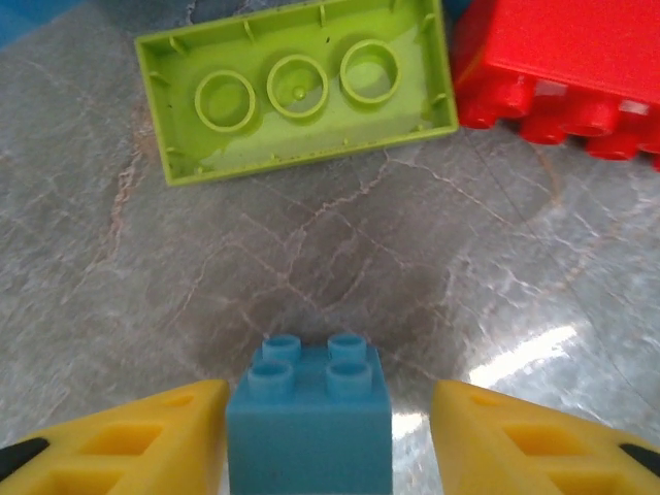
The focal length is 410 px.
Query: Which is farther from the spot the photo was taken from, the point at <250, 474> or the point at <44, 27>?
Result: point at <44, 27>
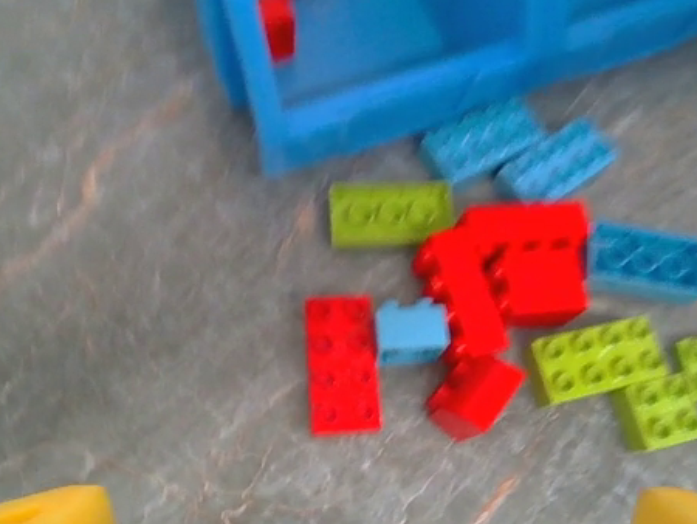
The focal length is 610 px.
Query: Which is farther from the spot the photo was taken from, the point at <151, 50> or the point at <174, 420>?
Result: point at <151, 50>
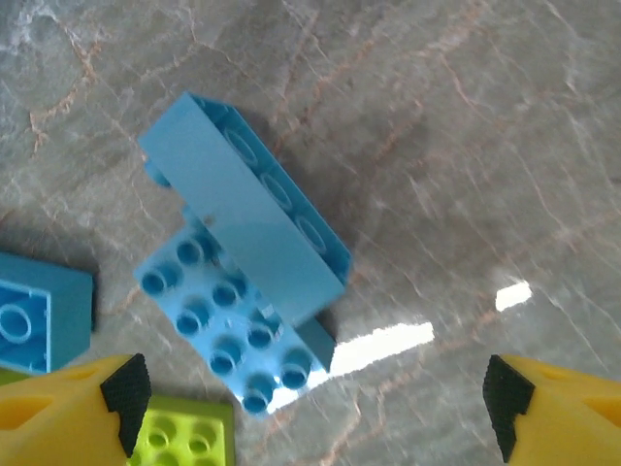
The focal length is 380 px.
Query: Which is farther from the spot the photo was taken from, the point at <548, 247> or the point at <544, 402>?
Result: point at <548, 247>
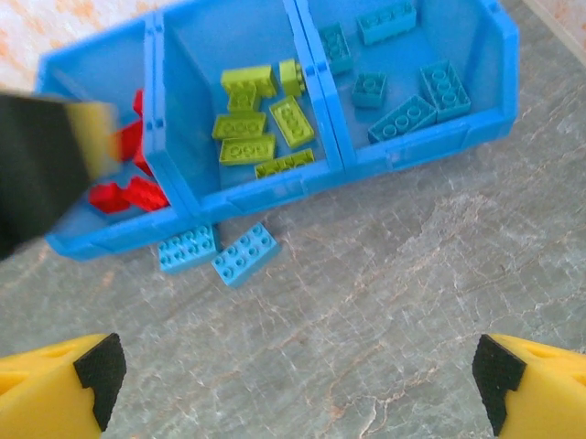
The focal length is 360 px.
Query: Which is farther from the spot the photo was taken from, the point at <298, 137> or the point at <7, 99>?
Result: point at <298, 137>
